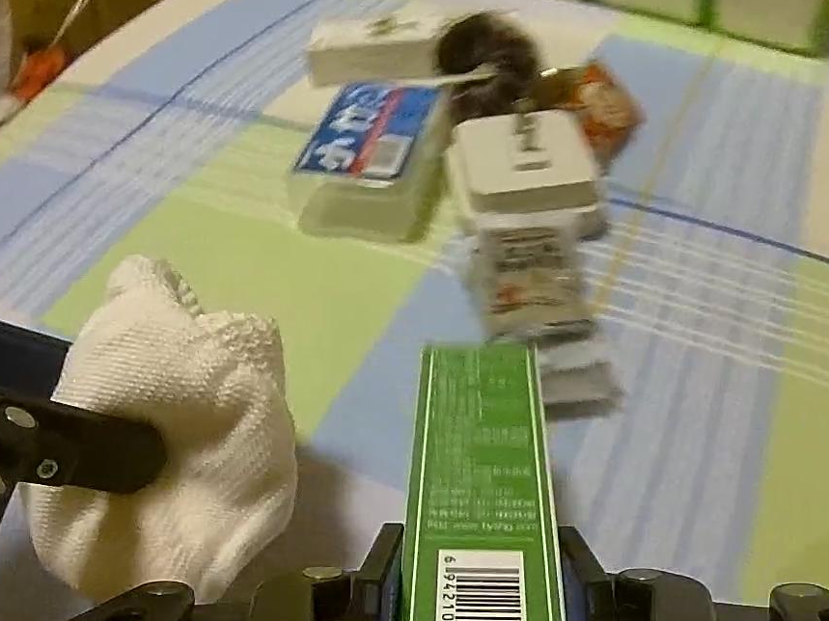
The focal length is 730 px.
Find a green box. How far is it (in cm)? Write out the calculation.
Position in the image: (486, 475)
Edge pixels: (402, 544), (559, 544)
Size in the image = 559 - 402 = 157 px
True size ≈ 2.7 cm
Depth = focal length × true size / size in the image = 730 × 2.7 / 157 = 12.6 cm
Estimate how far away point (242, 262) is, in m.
0.298
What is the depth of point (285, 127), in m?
0.367
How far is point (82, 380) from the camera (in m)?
0.152
